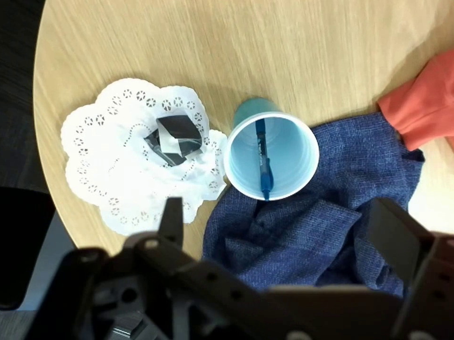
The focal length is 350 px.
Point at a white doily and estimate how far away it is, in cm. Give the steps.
Position in the image: (122, 178)
Opposite edges: (99, 95), (192, 220)
Apparent span = √((192 − 99)² + (220 − 95)²) = 156 px
Actual span ≈ 20.2 cm
Depth = focal length × actual span / apparent span = 350 × 20.2 / 156 = 45.3 cm
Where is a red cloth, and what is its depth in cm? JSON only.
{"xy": [449, 104], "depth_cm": 41.8}
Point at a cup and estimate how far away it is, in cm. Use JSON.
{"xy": [292, 145], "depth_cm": 40.6}
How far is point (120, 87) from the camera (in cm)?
43.0
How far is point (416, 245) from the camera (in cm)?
12.5
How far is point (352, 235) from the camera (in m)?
0.511
